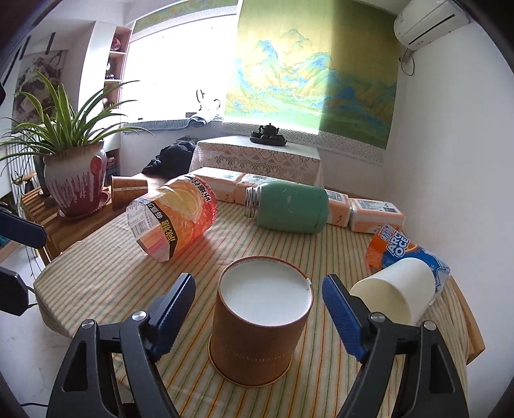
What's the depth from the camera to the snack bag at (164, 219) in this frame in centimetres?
Approximately 18.2 centimeters.
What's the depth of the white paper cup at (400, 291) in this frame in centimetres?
Approximately 11.8 centimeters.
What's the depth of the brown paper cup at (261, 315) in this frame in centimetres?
Approximately 8.6 centimeters.
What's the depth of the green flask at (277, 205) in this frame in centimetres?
Approximately 27.5 centimeters.
